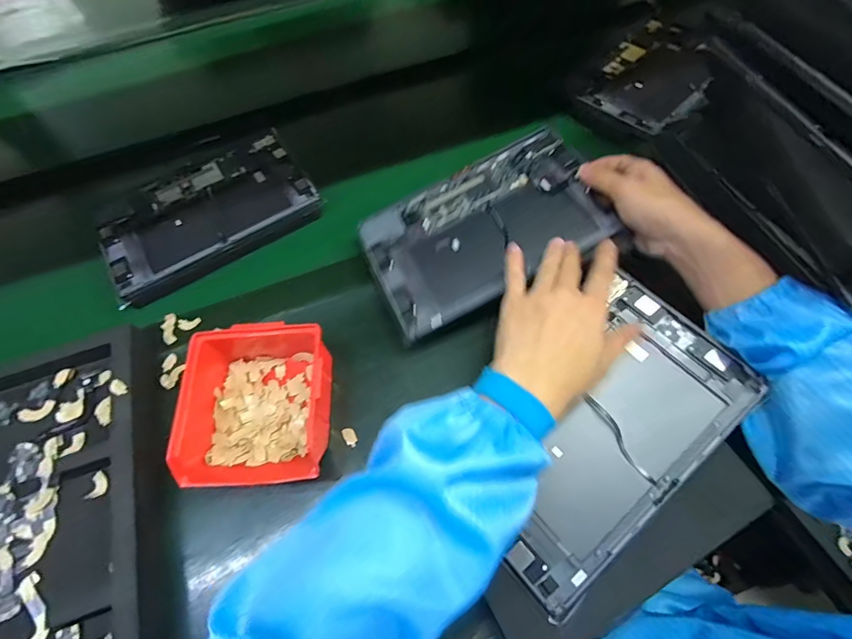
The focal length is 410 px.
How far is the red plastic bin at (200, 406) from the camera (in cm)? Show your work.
Edge pixels: (173, 413), (331, 413)
True size ~ 14.8 cm
Size in pixels = 331 - 173 = 158 px
Distance = focal length * true size / size in pixels = 410 * 14.8 / 158 = 38.4 cm
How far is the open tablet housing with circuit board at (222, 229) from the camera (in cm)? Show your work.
Edge pixels: (108, 273), (305, 173)
True size ~ 28.4 cm
Size in pixels = sqrt((305 - 108)**2 + (273 - 173)**2) = 221 px
Distance = focal length * true size / size in pixels = 410 * 28.4 / 221 = 52.7 cm
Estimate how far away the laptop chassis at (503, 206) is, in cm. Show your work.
Edge pixels: (379, 288), (585, 185)
True size ~ 25.0 cm
Size in pixels = sqrt((585 - 379)**2 + (288 - 185)**2) = 230 px
Distance = focal length * true size / size in pixels = 410 * 25.0 / 230 = 44.6 cm
